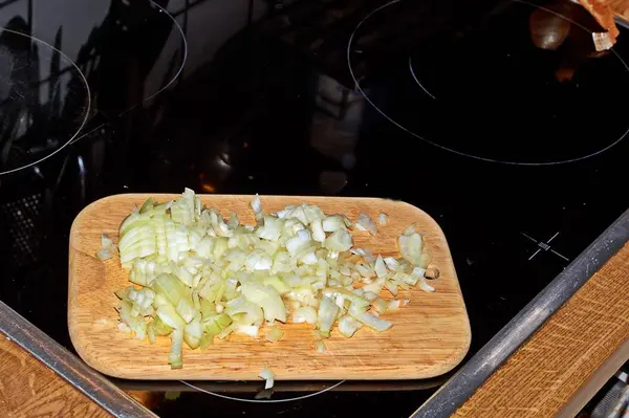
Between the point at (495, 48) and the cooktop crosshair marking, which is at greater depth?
point at (495, 48)
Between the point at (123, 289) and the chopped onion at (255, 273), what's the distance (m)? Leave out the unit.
0.078
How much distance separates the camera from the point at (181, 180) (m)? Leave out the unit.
0.904
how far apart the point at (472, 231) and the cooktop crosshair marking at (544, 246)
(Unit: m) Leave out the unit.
0.048
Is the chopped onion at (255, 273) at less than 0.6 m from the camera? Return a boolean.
False
